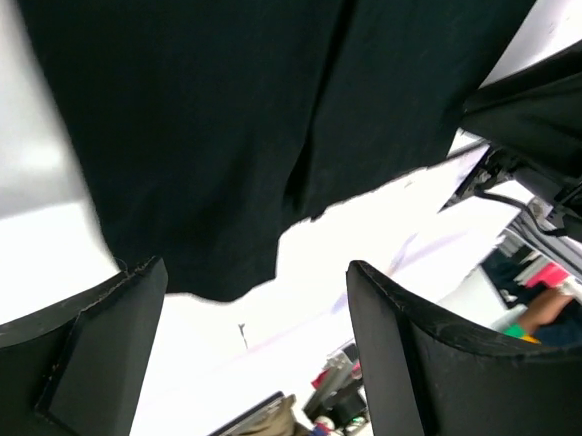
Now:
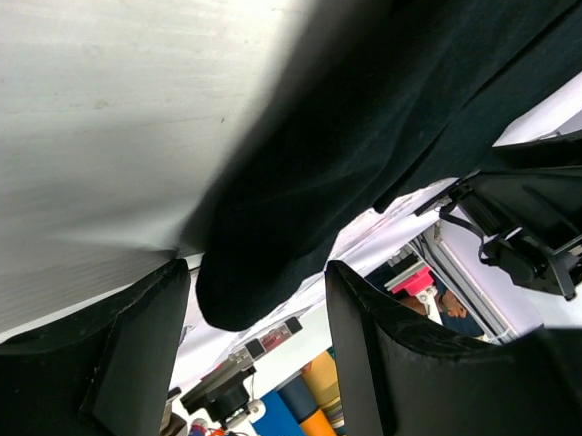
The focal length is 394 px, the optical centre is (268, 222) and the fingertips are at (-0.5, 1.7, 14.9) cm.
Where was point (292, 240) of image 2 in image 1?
[209, 239]
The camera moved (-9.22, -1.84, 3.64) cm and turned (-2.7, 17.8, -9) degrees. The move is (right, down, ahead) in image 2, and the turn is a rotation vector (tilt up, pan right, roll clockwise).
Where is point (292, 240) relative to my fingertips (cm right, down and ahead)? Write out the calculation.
In image 1: (209, 239)
Lens distortion: small
With the camera's turn undone = (209, 239) rotated by (2.7, -17.8, 9) degrees = (73, 200)
Shift in x = 73 - 292 = -219 px
Pixels from centre = 73 - 268 = -195 px
Depth = (focal length * move right - pixels from centre * move ahead) / shift = (394 * (-9.22) - (-195) * 3.64) / (-219) = (-3632.68 - (-709.8)) / (-219) = -2922.88 / (-219) = 13.3 cm
Right of the camera = (x - centre x) * depth / focal length = (292 - 268) * 13.3 / 394 = 0.8 cm
Down from the camera = (y - centre y) * depth / focal length = (240 - 222) * 13.3 / 394 = 0.6 cm
Offset = (right, down, depth) - fingertips = (0.8, 0.6, 13.3) - (-0.5, 1.7, 14.9) = (1.3, -1.1, -1.6) cm
If I closed now, would that point be between the fingertips? no
